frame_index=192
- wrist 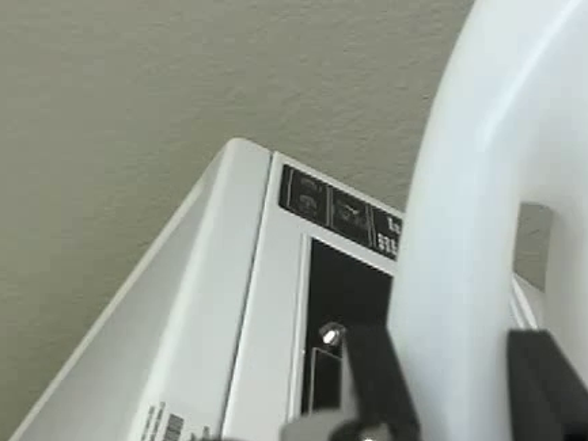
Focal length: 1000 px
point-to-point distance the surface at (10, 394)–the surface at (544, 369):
99cm
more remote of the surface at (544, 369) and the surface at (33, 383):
the surface at (33, 383)
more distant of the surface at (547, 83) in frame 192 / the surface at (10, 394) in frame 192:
the surface at (10, 394) in frame 192
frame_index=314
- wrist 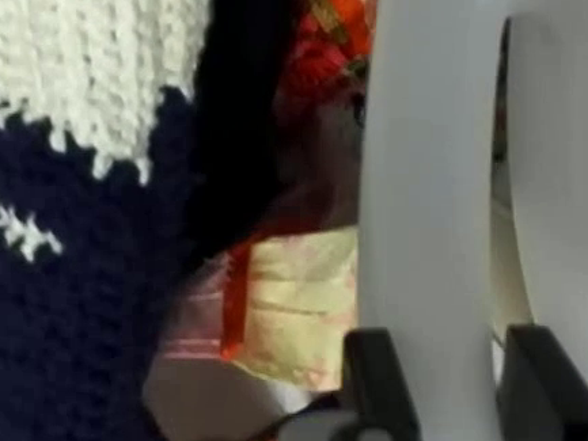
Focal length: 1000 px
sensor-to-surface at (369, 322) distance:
17cm
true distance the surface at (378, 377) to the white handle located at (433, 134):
5cm
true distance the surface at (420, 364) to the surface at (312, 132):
26cm
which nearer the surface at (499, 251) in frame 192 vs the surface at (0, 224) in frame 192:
the surface at (499, 251) in frame 192
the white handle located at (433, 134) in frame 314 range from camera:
17cm
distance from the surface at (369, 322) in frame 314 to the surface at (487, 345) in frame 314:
2cm
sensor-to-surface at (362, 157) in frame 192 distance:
91cm
